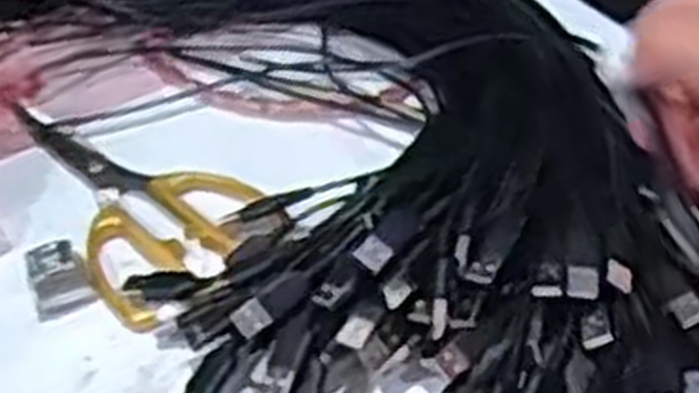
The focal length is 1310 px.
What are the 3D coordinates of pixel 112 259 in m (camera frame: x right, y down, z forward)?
(-0.107, 0.029, 0.607)

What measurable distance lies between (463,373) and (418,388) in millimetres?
36

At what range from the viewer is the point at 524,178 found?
0.544 m

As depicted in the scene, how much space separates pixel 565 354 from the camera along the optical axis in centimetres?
49.8

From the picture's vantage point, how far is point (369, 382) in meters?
0.539

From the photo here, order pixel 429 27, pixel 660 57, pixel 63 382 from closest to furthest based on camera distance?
pixel 660 57 < pixel 63 382 < pixel 429 27

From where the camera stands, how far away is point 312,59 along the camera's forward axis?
26.76 inches

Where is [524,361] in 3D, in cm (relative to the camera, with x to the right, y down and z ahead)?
(6.7, 6.4, 49.8)

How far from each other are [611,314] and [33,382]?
24.3cm

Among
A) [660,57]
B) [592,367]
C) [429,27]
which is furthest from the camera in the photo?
[429,27]

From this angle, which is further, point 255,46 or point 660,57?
point 255,46

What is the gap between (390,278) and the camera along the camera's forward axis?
51.7 centimetres

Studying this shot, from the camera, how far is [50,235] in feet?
2.074

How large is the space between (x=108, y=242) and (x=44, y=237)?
1.53 inches

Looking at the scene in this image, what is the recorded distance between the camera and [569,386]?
49.3 cm

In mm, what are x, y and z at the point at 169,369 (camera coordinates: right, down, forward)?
(-76, 73, 558)

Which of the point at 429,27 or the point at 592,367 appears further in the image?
the point at 429,27

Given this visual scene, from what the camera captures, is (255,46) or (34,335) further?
(255,46)

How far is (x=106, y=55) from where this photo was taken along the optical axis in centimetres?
70.9

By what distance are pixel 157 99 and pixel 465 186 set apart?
214 mm

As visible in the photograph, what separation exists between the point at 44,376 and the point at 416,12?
0.259 metres

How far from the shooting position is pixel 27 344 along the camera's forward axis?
576mm

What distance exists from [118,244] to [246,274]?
0.086 meters
